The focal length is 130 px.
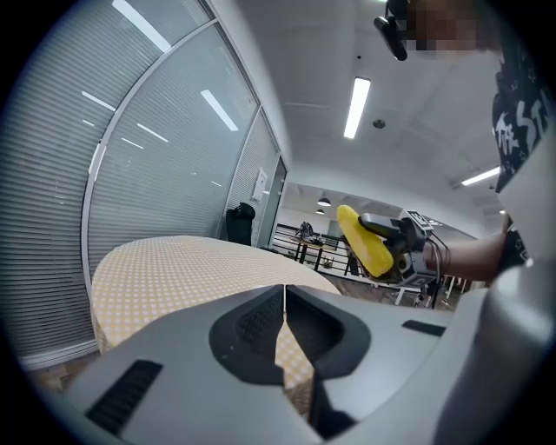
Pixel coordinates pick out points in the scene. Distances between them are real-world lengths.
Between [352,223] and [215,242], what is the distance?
0.87 metres

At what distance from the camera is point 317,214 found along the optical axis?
4.49 meters

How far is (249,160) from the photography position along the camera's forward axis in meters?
1.49

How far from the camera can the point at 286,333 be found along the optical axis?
0.25 meters

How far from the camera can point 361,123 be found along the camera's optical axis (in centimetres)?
193.5

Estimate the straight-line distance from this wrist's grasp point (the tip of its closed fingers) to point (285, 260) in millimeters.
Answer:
801

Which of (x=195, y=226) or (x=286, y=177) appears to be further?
(x=286, y=177)

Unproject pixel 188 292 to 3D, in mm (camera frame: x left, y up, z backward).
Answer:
(245, -192, -288)

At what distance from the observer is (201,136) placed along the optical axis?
30.73 inches

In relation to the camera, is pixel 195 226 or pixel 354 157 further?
pixel 354 157

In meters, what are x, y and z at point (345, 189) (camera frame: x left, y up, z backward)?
(-1.555, 0.763, -2.847)

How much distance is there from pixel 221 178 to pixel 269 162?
3.697ft

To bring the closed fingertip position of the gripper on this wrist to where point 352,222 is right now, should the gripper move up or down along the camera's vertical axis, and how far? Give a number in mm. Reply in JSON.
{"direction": "up", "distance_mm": 52}

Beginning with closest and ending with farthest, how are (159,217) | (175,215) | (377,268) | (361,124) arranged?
(377,268) → (159,217) → (175,215) → (361,124)

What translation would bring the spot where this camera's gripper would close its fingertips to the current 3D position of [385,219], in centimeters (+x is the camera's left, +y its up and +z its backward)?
(-18.4, 5.7, -9.0)

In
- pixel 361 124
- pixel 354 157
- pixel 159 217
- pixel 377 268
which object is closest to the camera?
pixel 377 268

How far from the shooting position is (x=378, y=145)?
7.618 feet

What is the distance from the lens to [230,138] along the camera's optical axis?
42.30 inches

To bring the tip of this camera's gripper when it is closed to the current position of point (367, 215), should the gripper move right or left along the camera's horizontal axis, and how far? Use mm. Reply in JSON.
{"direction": "right", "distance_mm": 147}

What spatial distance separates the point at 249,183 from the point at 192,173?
870 millimetres

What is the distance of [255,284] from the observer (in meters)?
0.45

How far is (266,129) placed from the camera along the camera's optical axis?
1649mm

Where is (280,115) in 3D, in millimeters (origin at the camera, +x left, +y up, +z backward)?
(-21, 1824, -1891)

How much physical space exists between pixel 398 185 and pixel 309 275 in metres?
3.54

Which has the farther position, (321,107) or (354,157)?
(354,157)

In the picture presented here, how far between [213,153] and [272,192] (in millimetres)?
1878

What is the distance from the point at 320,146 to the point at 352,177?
3.662ft
